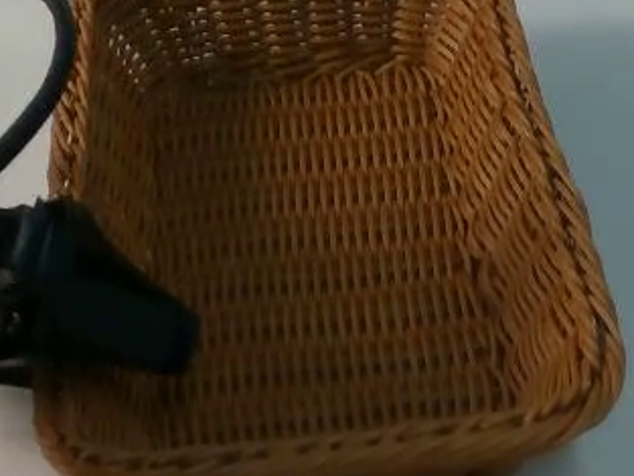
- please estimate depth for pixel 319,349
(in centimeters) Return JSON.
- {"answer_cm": 49.5}
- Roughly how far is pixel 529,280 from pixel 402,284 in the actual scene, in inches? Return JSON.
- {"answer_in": 2.7}
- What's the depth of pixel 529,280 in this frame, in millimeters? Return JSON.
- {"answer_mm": 463}
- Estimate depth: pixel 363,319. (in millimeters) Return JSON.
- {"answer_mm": 505}
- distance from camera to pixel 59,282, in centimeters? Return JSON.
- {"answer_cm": 38.6}
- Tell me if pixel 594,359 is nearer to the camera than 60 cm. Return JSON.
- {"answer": true}
